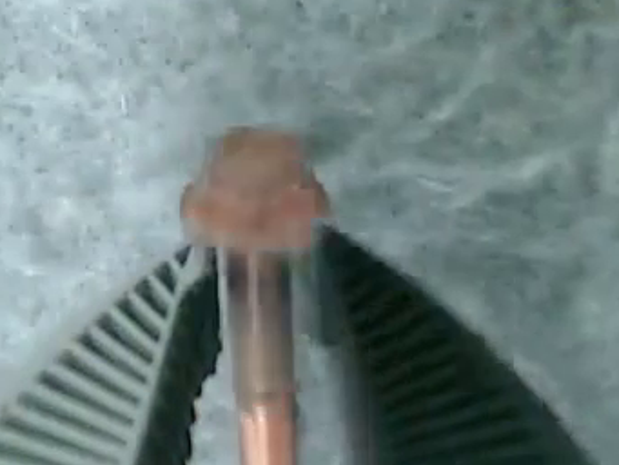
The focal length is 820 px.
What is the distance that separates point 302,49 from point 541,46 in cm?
4.0

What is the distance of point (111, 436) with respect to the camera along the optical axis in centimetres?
8.8

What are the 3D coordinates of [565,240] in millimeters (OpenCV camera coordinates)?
(44, 1, 142)

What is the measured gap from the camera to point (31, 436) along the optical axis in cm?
8.7

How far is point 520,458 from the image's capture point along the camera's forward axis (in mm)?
82

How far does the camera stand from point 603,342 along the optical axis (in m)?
0.147

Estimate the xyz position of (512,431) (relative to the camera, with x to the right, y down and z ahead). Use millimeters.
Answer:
(21, 20, 86)

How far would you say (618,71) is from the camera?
0.134 metres

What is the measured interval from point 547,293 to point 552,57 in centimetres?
4.1

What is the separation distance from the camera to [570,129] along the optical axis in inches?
5.39

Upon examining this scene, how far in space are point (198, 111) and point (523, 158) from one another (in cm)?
5.5

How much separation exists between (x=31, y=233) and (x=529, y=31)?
0.296 ft

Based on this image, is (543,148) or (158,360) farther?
(543,148)

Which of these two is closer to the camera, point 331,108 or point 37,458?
point 37,458

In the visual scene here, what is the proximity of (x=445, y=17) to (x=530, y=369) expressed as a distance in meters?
0.064

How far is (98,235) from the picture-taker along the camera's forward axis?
0.460 feet

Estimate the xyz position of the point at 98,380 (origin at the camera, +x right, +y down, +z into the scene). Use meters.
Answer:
(-0.024, 0.017, 0.096)

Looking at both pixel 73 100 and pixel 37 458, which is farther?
pixel 73 100

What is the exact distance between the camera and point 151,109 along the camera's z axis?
0.135 m

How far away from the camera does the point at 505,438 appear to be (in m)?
0.085

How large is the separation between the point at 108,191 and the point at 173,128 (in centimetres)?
1.6
